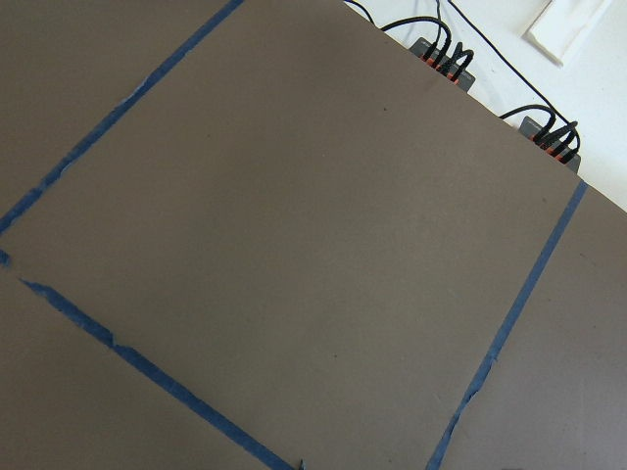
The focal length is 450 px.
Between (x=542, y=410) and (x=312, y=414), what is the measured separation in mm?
208

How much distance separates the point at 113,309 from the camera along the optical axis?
1.167ft

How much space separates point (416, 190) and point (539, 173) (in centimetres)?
14.1

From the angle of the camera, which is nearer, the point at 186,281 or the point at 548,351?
the point at 186,281

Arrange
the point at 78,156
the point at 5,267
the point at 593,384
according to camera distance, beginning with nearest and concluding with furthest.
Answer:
the point at 5,267 < the point at 78,156 < the point at 593,384

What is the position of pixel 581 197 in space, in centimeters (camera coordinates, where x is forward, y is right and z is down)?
(47.4, 28.0, -3.8)

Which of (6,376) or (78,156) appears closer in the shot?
(6,376)

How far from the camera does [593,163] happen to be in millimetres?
610

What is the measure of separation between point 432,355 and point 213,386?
188 mm

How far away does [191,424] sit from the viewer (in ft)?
1.130

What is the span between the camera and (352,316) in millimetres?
392

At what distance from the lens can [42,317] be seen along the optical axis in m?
0.344

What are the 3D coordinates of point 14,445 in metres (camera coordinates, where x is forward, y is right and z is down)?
(0.318, -0.213, 0.150)

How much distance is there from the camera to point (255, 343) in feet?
1.214

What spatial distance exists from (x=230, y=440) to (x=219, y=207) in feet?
0.620

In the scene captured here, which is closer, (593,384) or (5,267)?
(5,267)

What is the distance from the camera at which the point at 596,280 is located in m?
0.450

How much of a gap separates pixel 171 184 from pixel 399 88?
0.812ft

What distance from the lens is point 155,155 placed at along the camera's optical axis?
0.397m

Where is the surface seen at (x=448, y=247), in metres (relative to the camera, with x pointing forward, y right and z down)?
(0.428, 0.126, 0.013)

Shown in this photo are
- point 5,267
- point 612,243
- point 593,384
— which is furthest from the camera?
point 612,243

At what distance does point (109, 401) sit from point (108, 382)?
1.4cm

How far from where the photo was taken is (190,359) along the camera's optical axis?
35.7 cm
